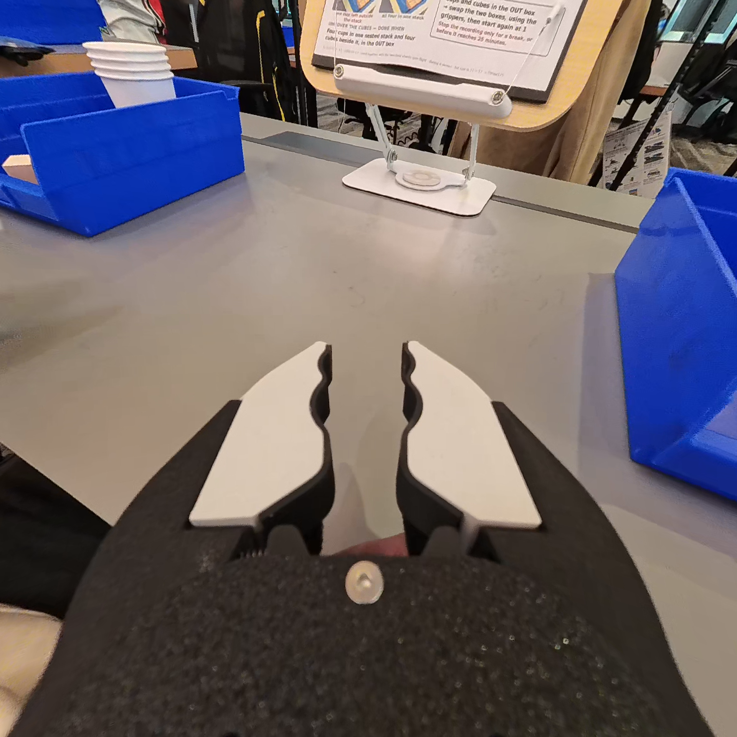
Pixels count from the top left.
Prompt: the depth at point (x=632, y=197)? Use mm.
Response: ~532 millimetres.

Prompt: From where this photo was taken, how far away is point (x=384, y=504)? Use mm.
Response: ~174 millimetres.

Prompt: In this picture, how far from the camera is point (x=316, y=187)? Use mm.
Response: ~479 millimetres.

Prompt: Please tell me the depth of point (x=40, y=351) as seen from the camera. Use mm.
Response: ~231 millimetres.

Prompt: Distance of point (x=157, y=434) from the lens? Use mm.
Response: ~193 millimetres.

Prompt: Let me check the distance from point (x=384, y=504) to point (x=632, y=197). Use mm.
Response: ~680 millimetres.

Prompt: Report the depth value at point (x=655, y=273). Use mm.
Response: ~248 millimetres.

